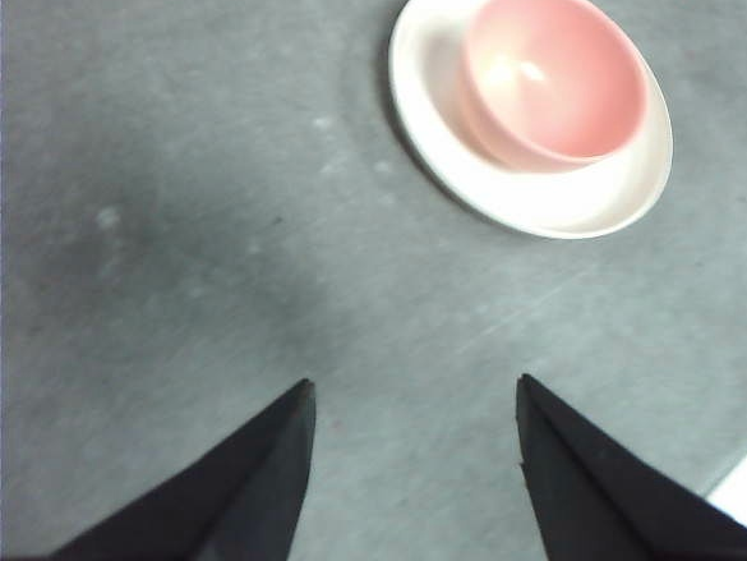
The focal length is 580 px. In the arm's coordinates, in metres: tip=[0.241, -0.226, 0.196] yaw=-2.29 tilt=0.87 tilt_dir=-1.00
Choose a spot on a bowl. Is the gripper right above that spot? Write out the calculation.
Bowl: pixel (550, 76)
Spot straight below the gripper: (306, 477)
Error right in the image ≈ 0.147 m
Error up in the image ≈ 0.265 m
Image right, in the arm's axes = (cos(yaw), sin(yaw)) = (cos(-2.29), sin(-2.29)) = (-0.659, -0.752)
Image up, in the arm's axes = (-sin(yaw), cos(yaw)) = (0.752, -0.659)
Move = error right * image right + error up * image up = 0.147 * (-0.659, -0.752) + 0.265 * (0.752, -0.659) = (0.102, -0.285) m
Goal = tip + move = (0.241, -0.226) + (0.102, -0.285) = (0.343, -0.511) m
Length of the move = sqrt(0.102^2 + (-0.285)^2) = 0.303 m
Lined up (within 0.02 m)? 0.303 >= 0.02, so no
